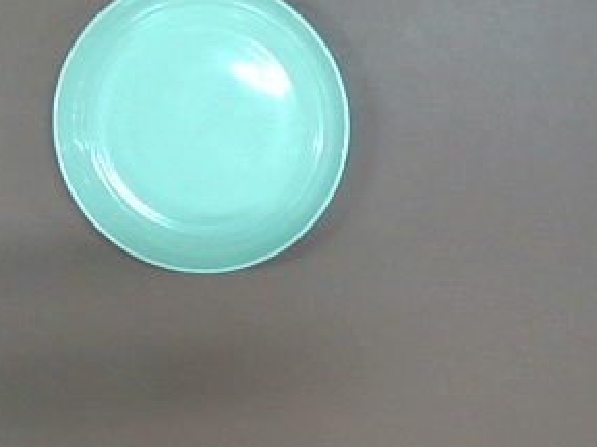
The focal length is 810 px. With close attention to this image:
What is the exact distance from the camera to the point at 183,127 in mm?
563

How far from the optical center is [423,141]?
56.4 cm

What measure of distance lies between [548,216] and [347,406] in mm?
201

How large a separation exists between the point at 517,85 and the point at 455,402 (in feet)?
0.77

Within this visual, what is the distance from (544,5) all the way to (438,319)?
0.762 ft

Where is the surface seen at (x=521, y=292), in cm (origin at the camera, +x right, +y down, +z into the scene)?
(16.2, 5.1, 57.5)

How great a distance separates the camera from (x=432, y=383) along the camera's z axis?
23.03 inches

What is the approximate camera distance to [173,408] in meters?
0.59

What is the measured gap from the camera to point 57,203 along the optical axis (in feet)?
1.89

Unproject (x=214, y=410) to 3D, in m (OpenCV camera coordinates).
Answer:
(-0.062, 0.139, 0.591)

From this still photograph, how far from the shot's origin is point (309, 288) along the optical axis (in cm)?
57.9

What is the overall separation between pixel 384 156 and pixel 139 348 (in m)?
0.23

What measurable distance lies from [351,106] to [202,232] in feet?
0.45

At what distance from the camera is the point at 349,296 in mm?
579

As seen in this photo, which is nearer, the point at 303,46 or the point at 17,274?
the point at 303,46

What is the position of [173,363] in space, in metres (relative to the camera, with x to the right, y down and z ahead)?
(-0.091, 0.103, 0.588)

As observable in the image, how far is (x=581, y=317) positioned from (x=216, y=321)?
26.6 centimetres

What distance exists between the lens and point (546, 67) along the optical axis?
0.56 metres

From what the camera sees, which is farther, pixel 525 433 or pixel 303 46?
pixel 525 433

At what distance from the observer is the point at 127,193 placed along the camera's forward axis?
0.57 metres
